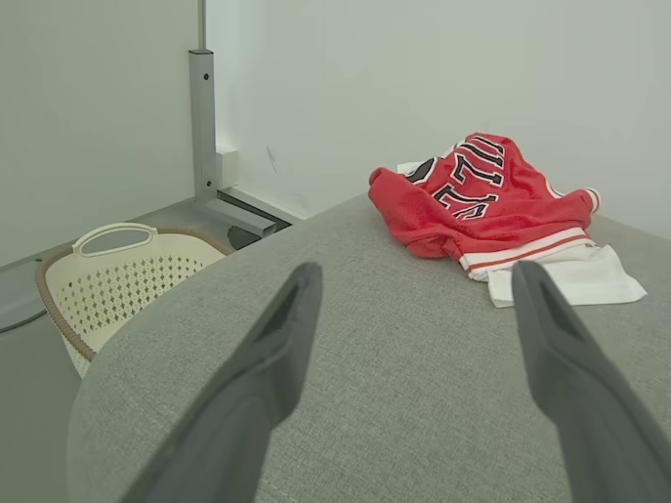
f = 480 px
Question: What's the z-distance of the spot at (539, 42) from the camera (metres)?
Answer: Close to 0.661 metres.

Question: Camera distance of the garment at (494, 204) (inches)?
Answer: Looks like 16.2 inches.

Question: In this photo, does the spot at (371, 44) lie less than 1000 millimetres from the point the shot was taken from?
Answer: yes

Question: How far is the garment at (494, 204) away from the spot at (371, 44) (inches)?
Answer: Approximately 20.9 inches.

